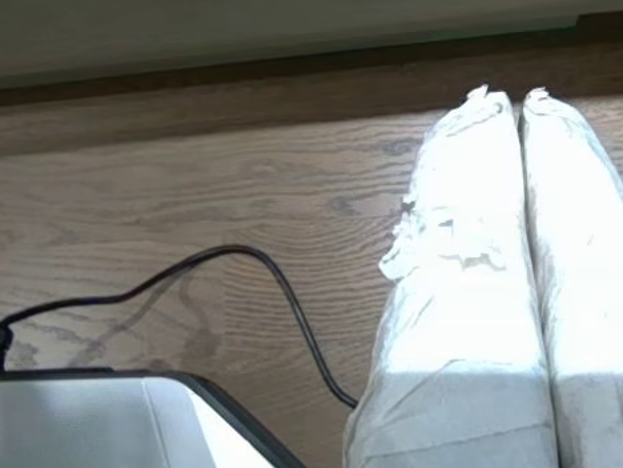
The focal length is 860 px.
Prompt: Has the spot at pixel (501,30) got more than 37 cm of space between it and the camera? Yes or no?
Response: yes

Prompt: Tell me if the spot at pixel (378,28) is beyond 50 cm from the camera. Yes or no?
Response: yes

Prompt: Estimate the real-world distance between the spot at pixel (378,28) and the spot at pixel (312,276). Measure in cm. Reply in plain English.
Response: That's roughly 27.9 cm.

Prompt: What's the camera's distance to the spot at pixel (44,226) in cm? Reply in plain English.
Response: That's 102.0 cm.

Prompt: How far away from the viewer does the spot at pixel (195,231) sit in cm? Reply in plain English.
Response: The spot at pixel (195,231) sits about 98.8 cm away.

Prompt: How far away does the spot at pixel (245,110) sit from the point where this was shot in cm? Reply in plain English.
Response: The camera is 100.2 cm from the spot at pixel (245,110).

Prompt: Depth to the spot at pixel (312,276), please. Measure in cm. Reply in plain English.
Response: Close to 95.7 cm.

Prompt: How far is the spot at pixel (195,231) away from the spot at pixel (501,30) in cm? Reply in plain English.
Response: Straight line: 40.5 cm.

